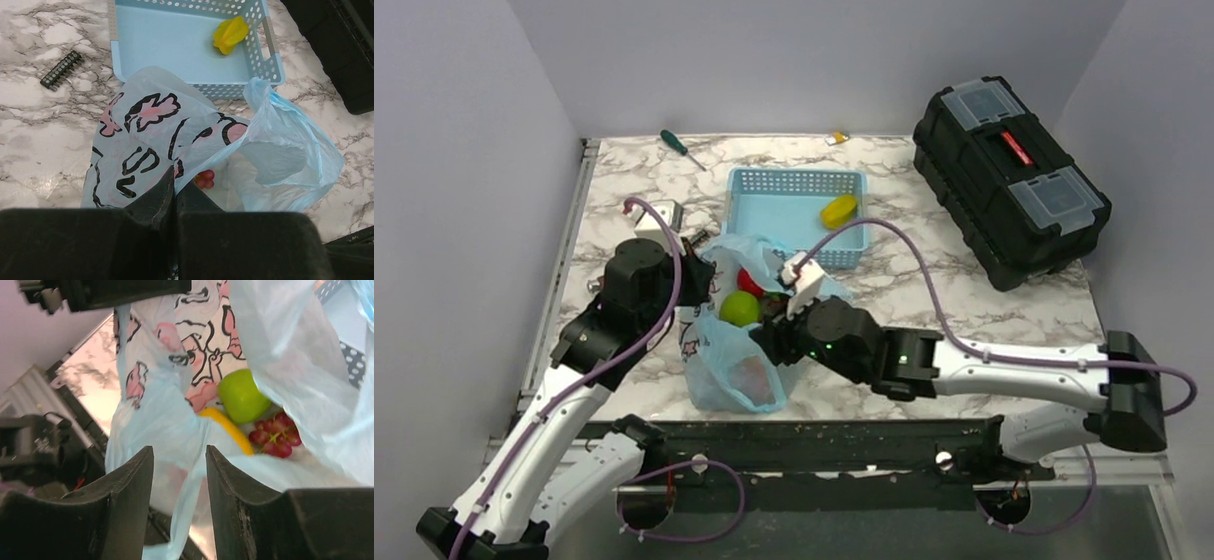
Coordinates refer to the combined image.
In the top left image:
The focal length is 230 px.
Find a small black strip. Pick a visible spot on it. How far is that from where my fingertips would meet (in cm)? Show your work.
Where the fingertips would meet: at (178, 171), depth: about 14.9 cm
Small black strip: at (60, 70), depth: about 35.7 cm
Forward = object depth - fingertip depth = 35.7 - 14.9 = 20.8 cm
Right of the fingertips: about -19.5 cm
Down from the fingertips: about -13.2 cm
Total distance = sqrt(forward^2 + right^2 + down^2) = sqrt(20.8^2 + (-19.5)^2 + (-13.2)^2) = 31.4 cm
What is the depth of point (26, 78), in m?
0.348
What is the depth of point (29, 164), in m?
0.324
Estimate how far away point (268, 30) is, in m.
0.431
